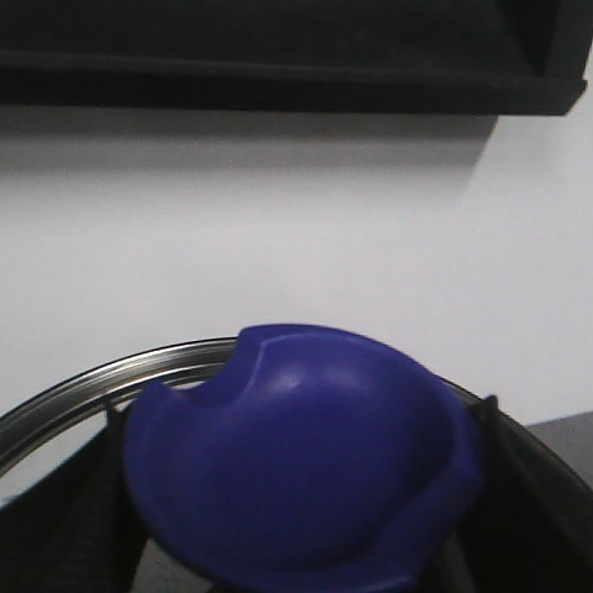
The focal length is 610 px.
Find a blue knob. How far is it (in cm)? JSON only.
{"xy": [315, 470], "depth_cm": 10.8}
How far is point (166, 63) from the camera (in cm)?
29.5
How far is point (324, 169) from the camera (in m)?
0.420
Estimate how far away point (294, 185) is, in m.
0.415
